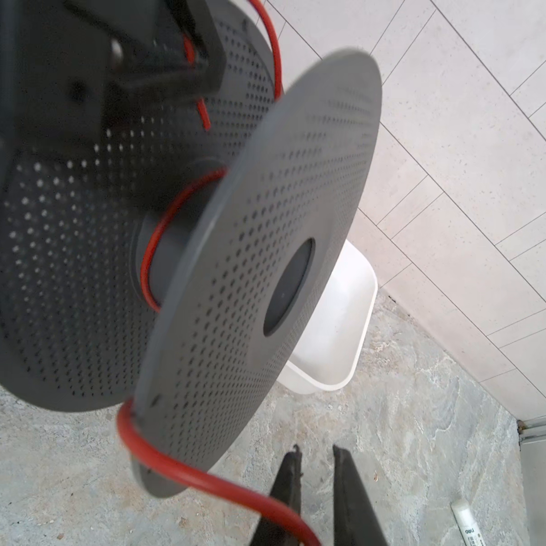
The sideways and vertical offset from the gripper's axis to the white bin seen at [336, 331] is 3.4 cm to the right and 17.5 cm down.
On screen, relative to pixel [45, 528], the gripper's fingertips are higher.
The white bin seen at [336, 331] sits 38.2 cm from the gripper's fingertips.
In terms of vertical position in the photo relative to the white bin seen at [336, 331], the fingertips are further down.
